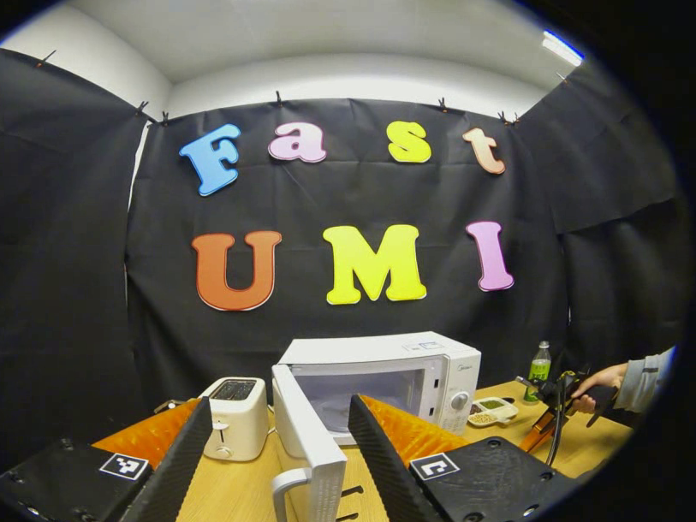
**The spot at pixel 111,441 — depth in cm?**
5.2 centimetres

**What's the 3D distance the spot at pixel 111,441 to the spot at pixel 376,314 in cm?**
83.6 centimetres

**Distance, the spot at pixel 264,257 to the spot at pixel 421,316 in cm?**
55.8 centimetres

